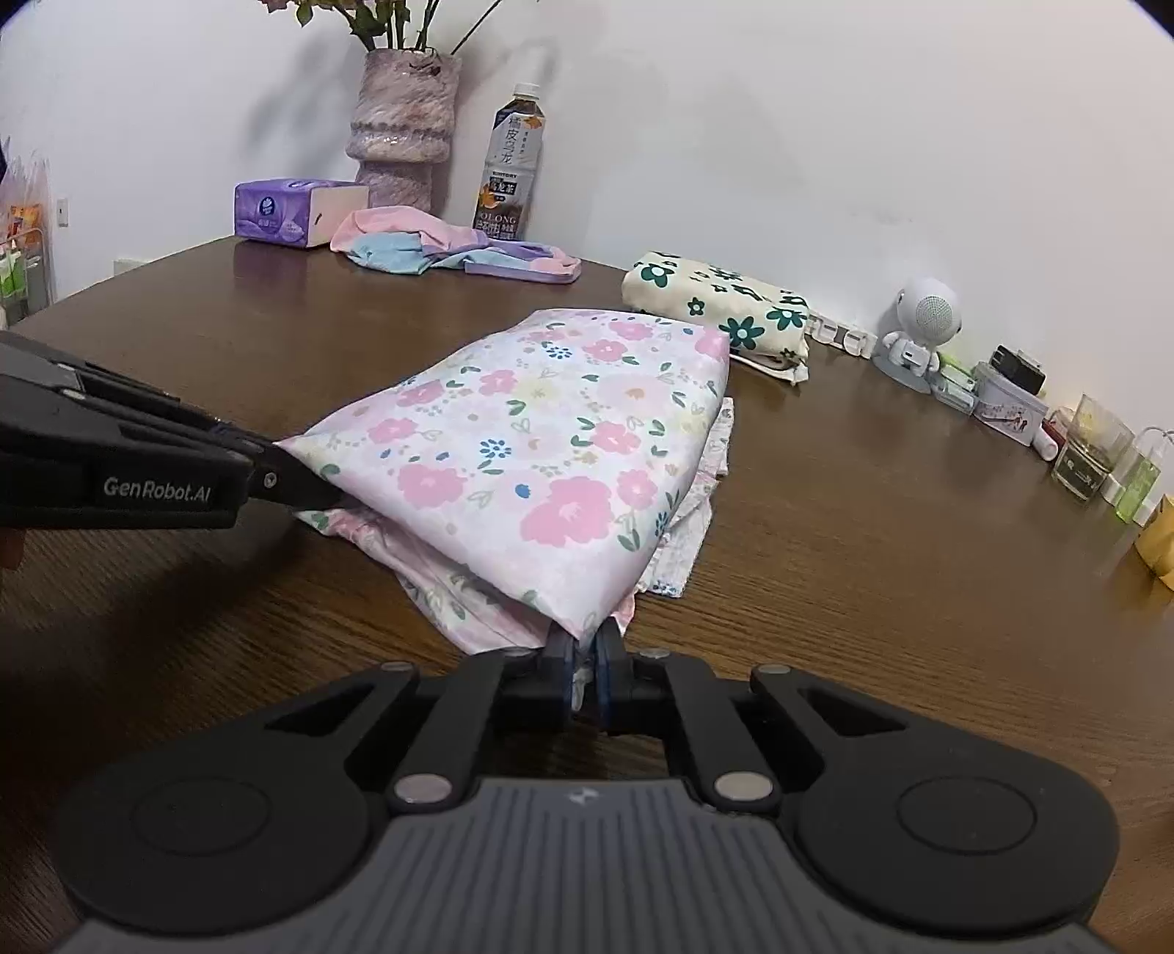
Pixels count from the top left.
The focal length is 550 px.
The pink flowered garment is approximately fourteen centimetres in width.
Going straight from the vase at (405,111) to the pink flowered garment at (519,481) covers sixty centimetres.
